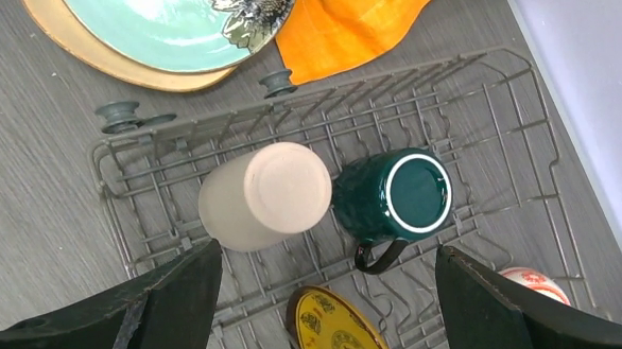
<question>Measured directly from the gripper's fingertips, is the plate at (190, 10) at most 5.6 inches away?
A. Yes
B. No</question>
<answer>B</answer>
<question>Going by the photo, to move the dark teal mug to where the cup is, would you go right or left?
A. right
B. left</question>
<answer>B</answer>
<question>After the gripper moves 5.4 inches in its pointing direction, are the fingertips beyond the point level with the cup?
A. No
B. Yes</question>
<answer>B</answer>
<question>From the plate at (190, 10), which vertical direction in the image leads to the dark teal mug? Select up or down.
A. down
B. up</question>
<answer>A</answer>
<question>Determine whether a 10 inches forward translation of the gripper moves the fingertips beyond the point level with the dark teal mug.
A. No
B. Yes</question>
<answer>B</answer>
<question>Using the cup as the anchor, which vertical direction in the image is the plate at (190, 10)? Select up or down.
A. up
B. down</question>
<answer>A</answer>
